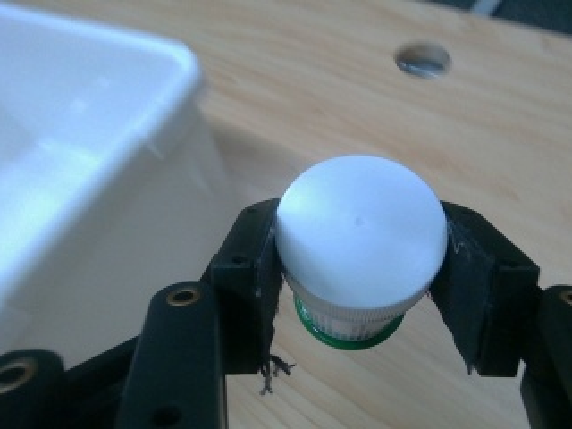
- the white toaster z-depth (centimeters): White toaster not visible.
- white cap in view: Yep.
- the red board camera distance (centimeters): No red board visible.
